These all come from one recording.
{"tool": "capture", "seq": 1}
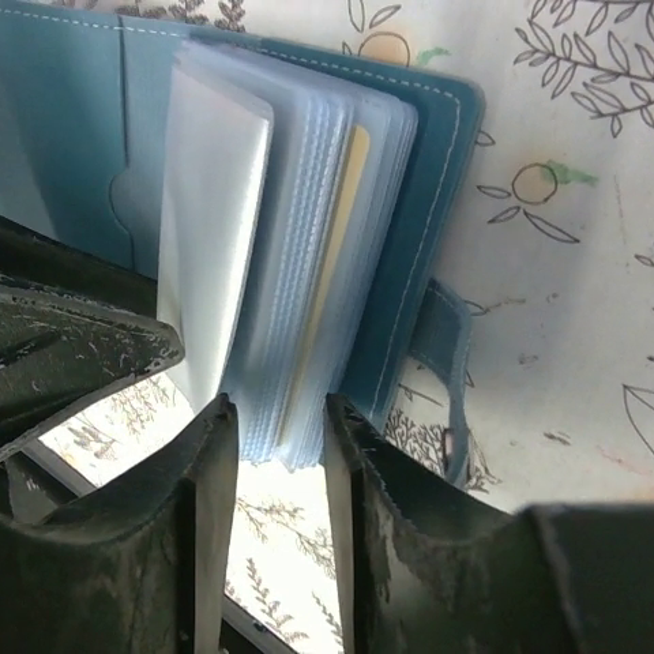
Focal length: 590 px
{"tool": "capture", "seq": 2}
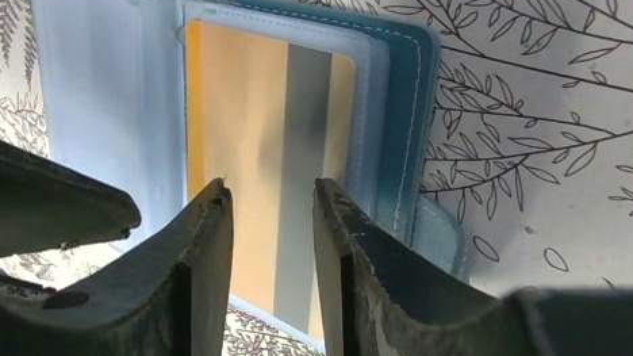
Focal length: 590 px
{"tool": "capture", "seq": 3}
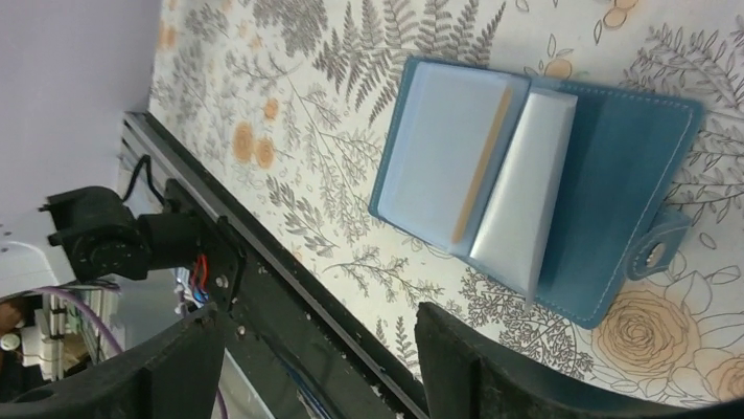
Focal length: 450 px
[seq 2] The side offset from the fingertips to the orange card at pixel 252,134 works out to 0.6 centimeters to the left.
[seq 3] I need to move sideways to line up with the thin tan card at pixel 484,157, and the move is 8.5 centimeters to the right.
